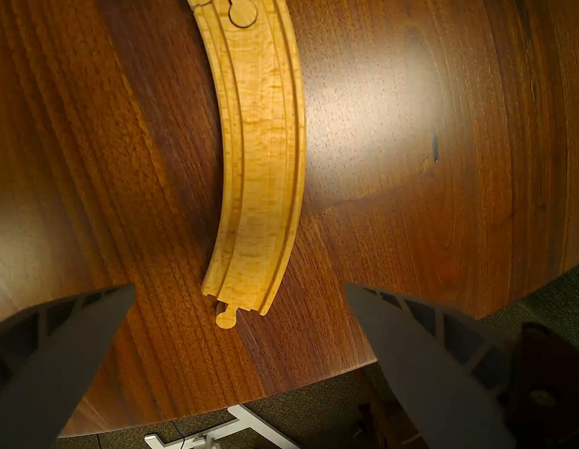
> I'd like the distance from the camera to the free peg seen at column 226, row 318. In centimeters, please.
17.7 cm
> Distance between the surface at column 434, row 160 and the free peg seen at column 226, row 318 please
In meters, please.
0.147 m
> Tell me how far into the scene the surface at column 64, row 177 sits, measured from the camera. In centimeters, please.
14.3 cm
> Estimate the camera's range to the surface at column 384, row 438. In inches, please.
35.9 in
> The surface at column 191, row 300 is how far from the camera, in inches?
7.1 in
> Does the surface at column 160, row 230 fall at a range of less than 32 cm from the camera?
yes
